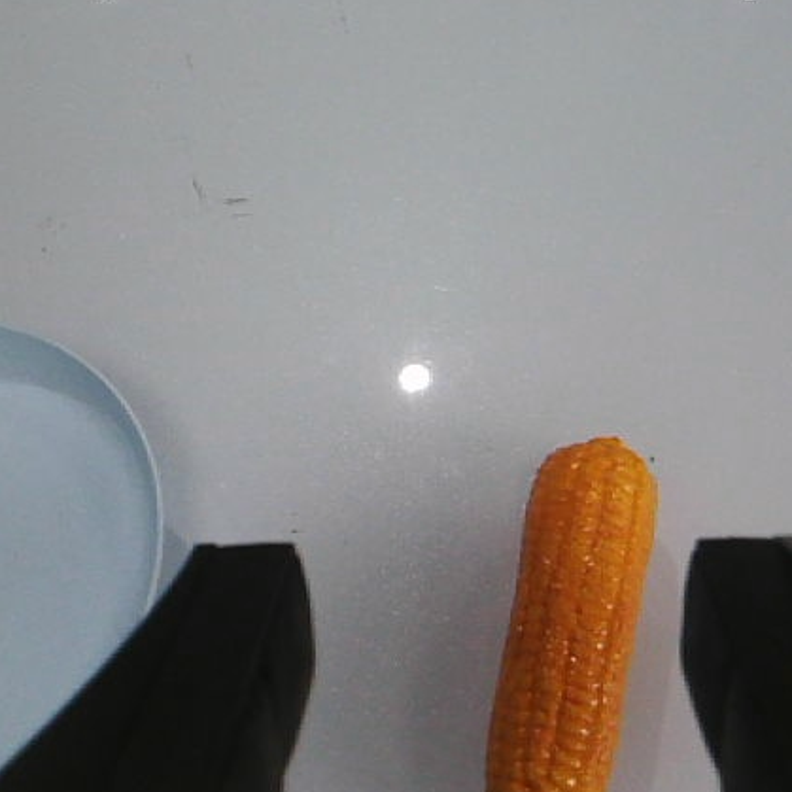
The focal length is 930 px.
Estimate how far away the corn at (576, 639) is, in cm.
29.0
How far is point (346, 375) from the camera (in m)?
0.396
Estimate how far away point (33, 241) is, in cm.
45.1
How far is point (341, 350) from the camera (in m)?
0.403
